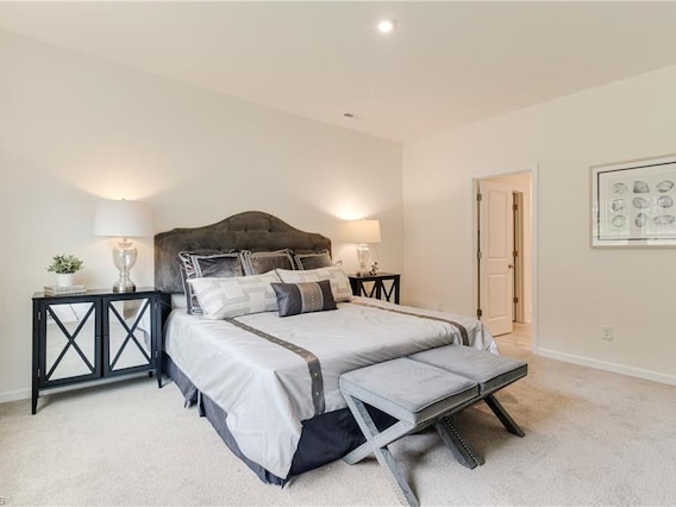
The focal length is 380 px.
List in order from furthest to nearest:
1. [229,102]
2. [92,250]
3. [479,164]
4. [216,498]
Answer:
[479,164], [229,102], [92,250], [216,498]

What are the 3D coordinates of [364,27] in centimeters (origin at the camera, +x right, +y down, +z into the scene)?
(18, -151, 258)

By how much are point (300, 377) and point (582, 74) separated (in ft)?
11.1

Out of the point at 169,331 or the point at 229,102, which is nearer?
the point at 169,331

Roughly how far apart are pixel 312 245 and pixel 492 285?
2.36 metres

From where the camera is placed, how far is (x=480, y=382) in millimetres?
1884

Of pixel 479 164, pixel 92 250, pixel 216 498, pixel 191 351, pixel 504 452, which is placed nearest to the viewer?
pixel 216 498

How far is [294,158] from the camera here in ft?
13.9

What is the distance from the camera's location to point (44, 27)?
8.66 ft

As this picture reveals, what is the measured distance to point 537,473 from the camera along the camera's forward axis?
1873mm

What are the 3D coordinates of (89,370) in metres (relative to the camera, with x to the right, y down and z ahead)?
(-1.77, 0.84, 2.72)

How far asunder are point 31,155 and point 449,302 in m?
4.40

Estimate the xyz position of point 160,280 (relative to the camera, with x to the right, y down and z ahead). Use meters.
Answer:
(-1.53, 0.23, 3.27)

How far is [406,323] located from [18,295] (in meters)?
2.78

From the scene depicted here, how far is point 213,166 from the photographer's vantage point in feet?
12.0

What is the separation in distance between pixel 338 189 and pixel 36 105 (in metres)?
2.92

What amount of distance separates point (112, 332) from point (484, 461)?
2605 mm

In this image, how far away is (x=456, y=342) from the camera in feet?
8.50

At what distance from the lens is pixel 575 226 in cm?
371

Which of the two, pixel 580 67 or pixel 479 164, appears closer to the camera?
pixel 580 67

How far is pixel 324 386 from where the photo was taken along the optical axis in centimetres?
190

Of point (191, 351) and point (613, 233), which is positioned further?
point (613, 233)

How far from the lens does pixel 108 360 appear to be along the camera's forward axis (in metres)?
2.78
